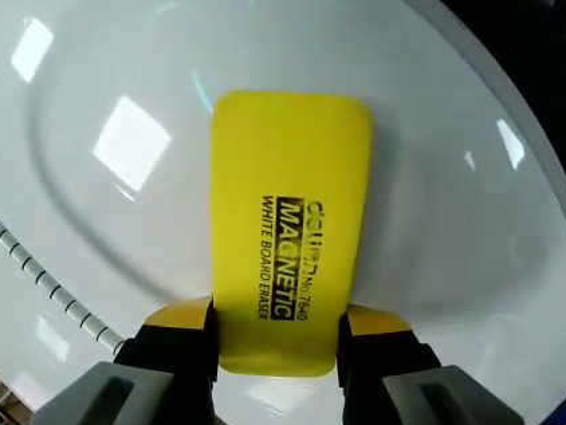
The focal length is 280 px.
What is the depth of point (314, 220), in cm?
8.1
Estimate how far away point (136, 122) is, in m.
0.114
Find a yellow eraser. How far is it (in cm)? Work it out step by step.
Position in the image: (290, 152)
Edge pixels: (211, 229), (358, 238)
Apparent size = sqrt((358 - 211)^2 + (238 - 229)^2) = 147 px
Physical size: about 4.5 cm
Distance from the camera = focal length * physical size / apparent size = 280 * 4.5 / 147 = 8.6 cm
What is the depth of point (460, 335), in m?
0.120
